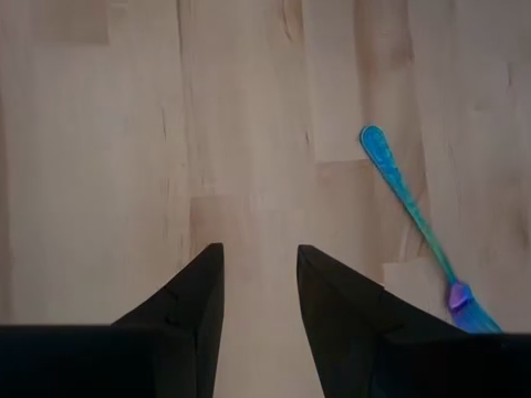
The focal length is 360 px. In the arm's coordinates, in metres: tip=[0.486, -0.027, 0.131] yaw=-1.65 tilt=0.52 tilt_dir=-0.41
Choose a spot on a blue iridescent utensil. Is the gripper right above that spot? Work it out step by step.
Blue iridescent utensil: at (412, 210)
Where the gripper would land: (215, 259)
Error right in the image ≈ 0.150 m
Error up in the image ≈ 0.036 m
Image right, in the arm's axes = (cos(yaw), sin(yaw)) = (cos(-1.65), sin(-1.65)) = (-0.079, -0.997)
Image up, in the arm's axes = (-sin(yaw), cos(yaw)) = (0.997, -0.079)
Move = error right × image right + error up × image up = 0.150 × (-0.079, -0.997) + 0.036 × (0.997, -0.079) = (0.024, -0.152) m
Target = tip + move = (0.486, -0.027) + (0.024, -0.152) = (0.510, -0.179) m
Distance to move = √(0.024² + (-0.152)²) = 0.154 m
Lined up (within 0.02 m)? 0.154 ≥ 0.02, so no
